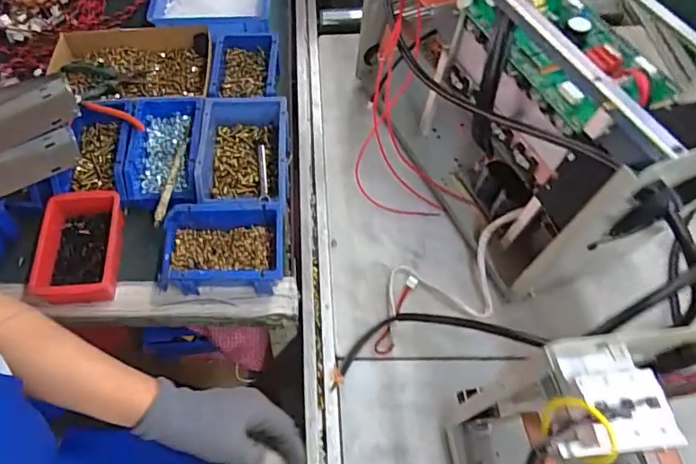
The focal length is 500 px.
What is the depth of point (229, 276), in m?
0.60
